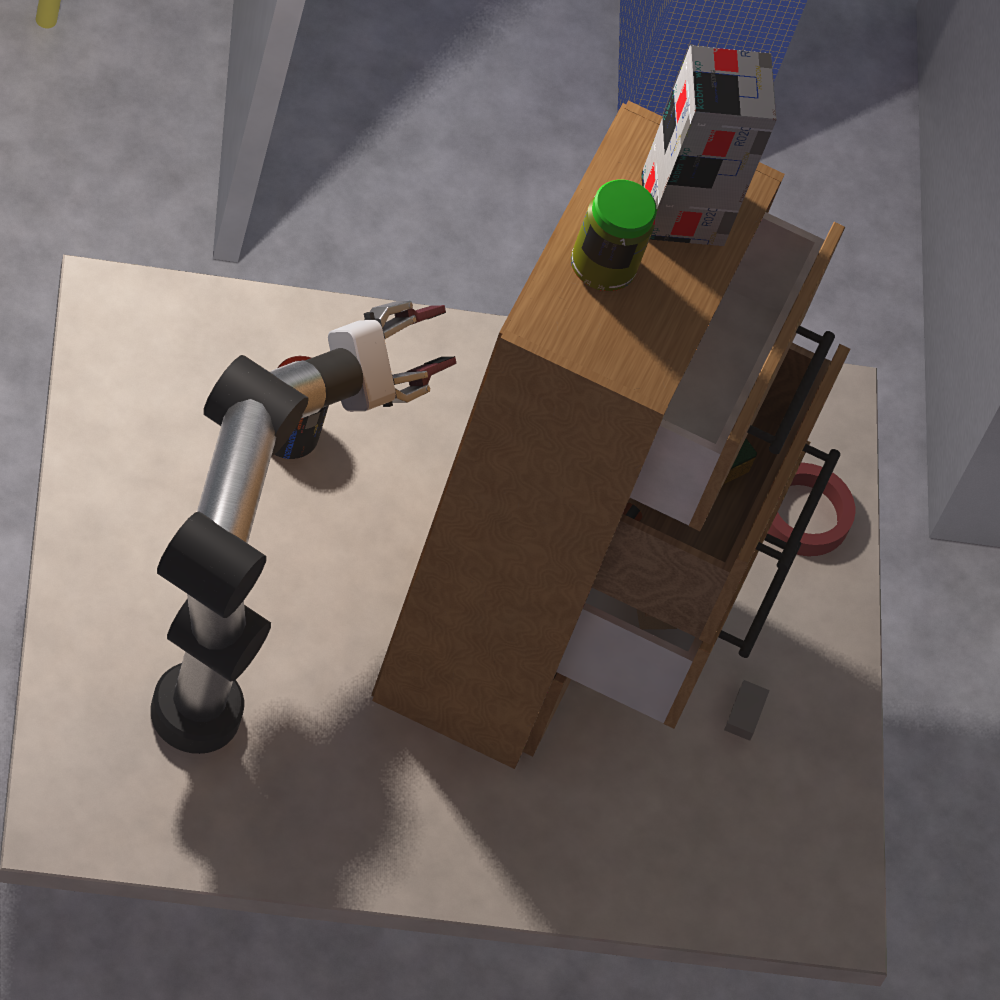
### Tell me the distance from the viewpoint to the block seen at (746, 710). Round it.
approximately 4.6 m

### Tell me how far into the scene the jar seen at (614, 235) sits, measured from the camera. Round it.
approximately 4.0 m

### Say the depth of pixel (997, 704). Round it.
approximately 5.6 m

